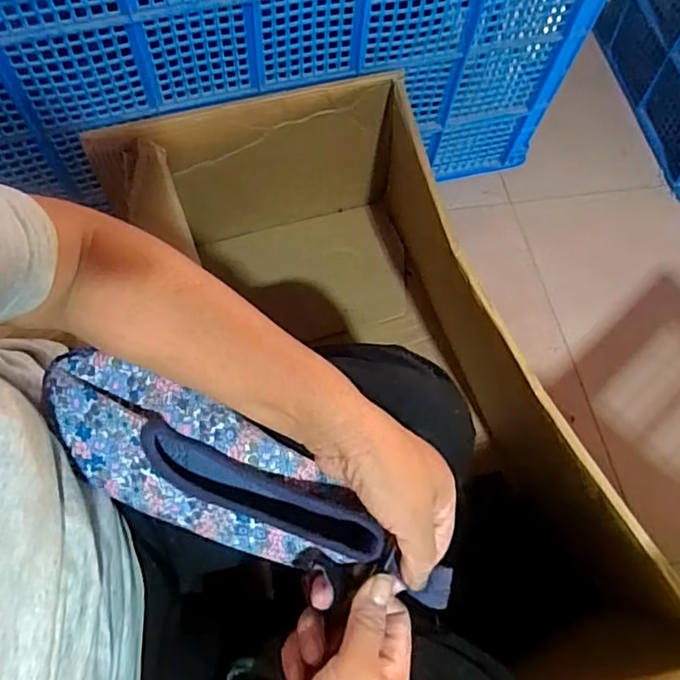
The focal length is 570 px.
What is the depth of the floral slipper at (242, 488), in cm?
39.6
